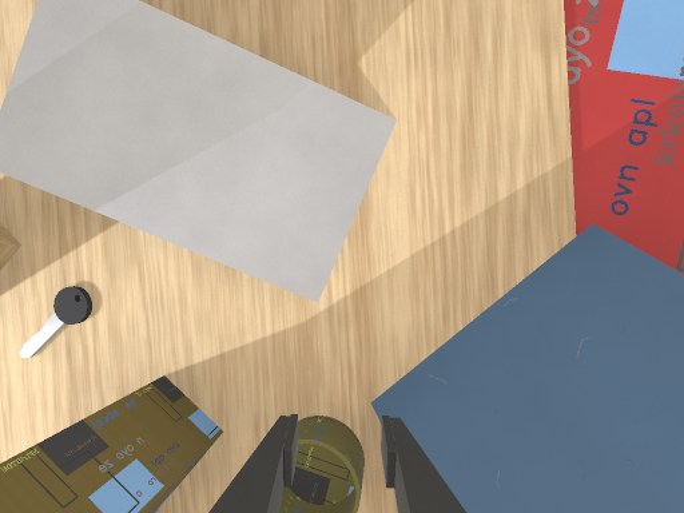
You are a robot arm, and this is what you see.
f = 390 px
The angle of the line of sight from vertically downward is 9 degrees.
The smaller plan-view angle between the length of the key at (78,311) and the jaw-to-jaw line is 52 degrees.
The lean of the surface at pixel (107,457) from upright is 0 degrees.
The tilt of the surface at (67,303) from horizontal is 0 degrees.
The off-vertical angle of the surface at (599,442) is 44 degrees.
